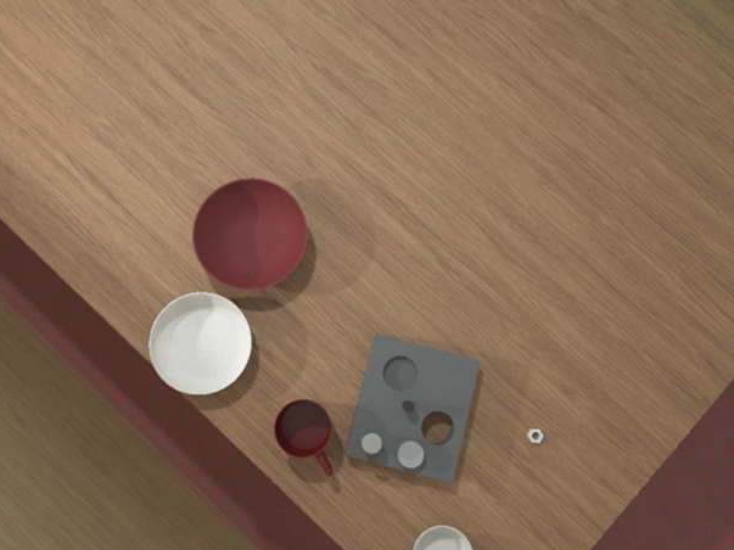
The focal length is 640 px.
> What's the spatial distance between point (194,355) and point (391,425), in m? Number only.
0.32
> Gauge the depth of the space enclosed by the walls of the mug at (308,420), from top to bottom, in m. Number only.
0.07
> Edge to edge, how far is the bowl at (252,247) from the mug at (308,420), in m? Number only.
0.17
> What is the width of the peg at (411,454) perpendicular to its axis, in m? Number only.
0.04
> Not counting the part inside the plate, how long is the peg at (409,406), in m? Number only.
0.03
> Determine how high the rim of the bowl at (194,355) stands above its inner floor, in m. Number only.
0.04
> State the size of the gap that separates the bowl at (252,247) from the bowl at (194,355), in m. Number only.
0.02
